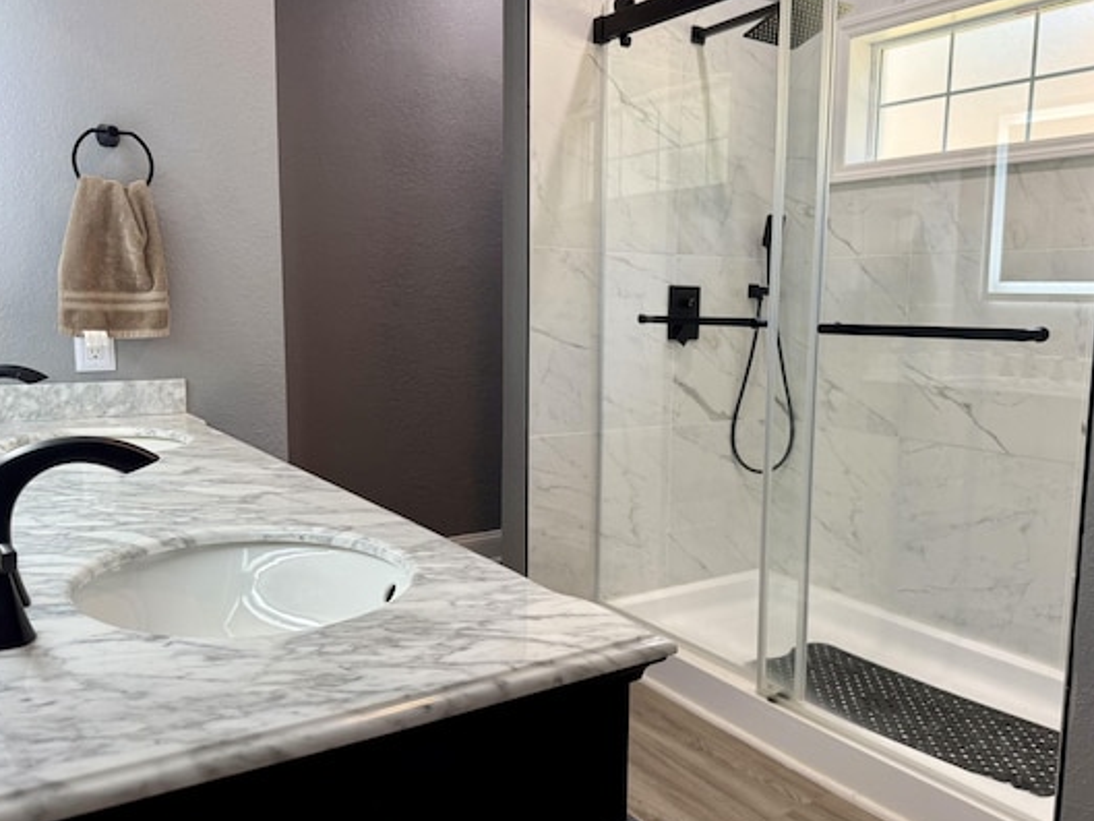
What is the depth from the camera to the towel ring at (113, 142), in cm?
197.0
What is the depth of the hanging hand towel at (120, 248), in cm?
196.0
